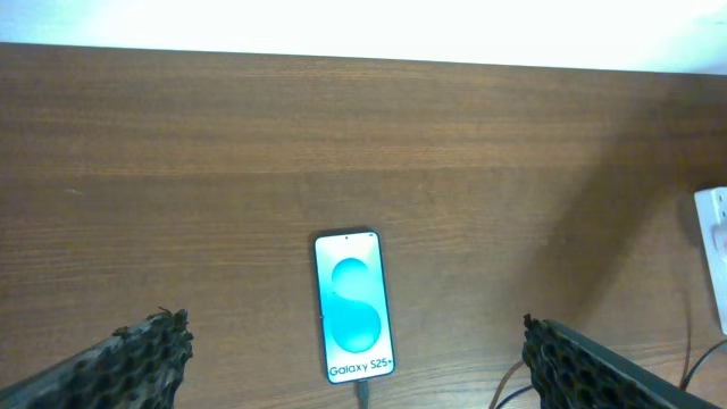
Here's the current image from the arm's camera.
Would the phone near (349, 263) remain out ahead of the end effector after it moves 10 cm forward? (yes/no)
Yes

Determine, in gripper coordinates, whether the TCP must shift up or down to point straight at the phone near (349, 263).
Down

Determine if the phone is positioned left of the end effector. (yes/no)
Yes

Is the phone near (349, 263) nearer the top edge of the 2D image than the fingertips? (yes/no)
Yes

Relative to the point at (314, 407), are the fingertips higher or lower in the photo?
Higher

